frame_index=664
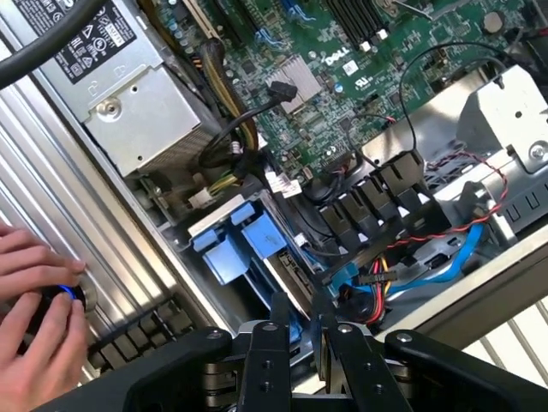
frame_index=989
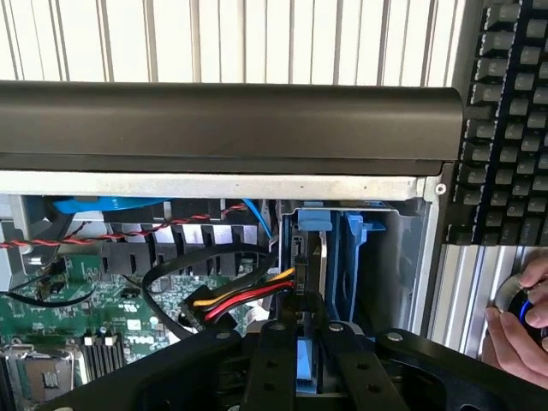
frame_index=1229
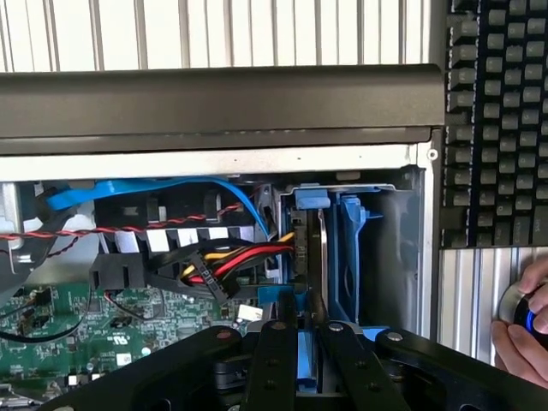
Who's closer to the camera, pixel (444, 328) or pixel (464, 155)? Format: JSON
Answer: {"result": "pixel (464, 155)"}
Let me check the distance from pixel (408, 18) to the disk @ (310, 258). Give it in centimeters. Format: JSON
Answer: {"result_cm": 26.7}
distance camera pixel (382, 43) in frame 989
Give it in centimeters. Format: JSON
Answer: {"result_cm": 29.0}
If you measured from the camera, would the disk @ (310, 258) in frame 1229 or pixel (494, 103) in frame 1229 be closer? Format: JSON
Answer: {"result": "disk @ (310, 258) in frame 1229"}
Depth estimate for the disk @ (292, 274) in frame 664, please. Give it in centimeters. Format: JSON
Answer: {"result_cm": 24.3}
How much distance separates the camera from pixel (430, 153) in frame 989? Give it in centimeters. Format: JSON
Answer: {"result_cm": 14.4}
